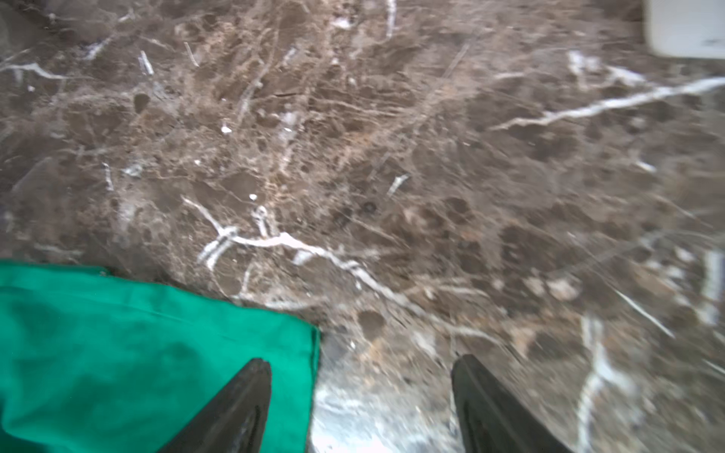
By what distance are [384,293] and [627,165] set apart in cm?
16.0

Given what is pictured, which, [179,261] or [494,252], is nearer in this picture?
[494,252]

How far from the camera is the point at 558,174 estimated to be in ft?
0.504

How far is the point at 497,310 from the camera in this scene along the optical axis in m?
0.146

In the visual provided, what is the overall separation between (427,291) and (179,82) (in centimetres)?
24.5

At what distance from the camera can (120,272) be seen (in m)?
0.185

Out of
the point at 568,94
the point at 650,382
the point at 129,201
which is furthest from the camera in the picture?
the point at 129,201

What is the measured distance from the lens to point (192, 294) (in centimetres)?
17.1

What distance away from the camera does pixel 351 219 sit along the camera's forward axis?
0.548ft

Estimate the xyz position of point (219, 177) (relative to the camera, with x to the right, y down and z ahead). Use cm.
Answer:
(-10.4, -3.3, 18.7)

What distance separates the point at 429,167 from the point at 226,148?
0.149 meters

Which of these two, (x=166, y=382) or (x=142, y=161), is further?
(x=142, y=161)

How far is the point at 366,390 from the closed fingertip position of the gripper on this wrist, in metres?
0.066

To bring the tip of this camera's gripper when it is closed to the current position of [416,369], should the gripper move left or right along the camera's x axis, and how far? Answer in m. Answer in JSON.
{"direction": "right", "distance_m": 0.031}

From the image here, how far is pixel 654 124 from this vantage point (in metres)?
0.151

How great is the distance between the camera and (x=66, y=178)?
0.678 ft

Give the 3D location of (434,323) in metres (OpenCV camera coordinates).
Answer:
(0.043, 0.054, 0.149)

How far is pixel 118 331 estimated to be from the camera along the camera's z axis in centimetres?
16.0

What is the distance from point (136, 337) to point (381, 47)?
0.246 m

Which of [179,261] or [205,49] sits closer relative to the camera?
[179,261]

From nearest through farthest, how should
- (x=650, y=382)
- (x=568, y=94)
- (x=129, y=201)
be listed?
(x=650, y=382) → (x=568, y=94) → (x=129, y=201)

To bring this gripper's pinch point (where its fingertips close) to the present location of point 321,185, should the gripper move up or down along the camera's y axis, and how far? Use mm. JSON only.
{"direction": "up", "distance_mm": 76}

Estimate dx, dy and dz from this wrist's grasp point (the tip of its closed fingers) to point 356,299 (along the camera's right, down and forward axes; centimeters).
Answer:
(-0.4, -0.8, 6.3)

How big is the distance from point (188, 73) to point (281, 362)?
0.222m

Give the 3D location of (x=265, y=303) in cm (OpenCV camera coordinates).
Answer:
(-6.2, 4.8, 16.6)

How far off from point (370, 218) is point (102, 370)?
181mm

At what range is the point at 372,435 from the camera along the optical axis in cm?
14.4
